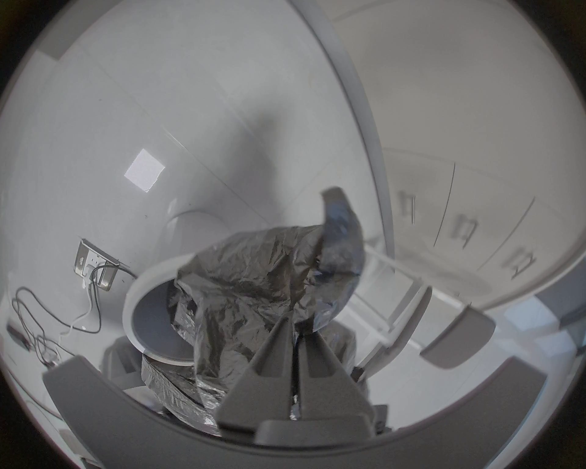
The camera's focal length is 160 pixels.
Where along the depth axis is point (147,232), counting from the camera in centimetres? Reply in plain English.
That's 28.4 centimeters.
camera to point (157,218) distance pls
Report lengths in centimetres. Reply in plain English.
I'd estimate 28.7 centimeters.
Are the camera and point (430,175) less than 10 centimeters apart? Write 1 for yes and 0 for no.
0
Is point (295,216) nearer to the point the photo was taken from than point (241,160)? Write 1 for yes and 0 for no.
0
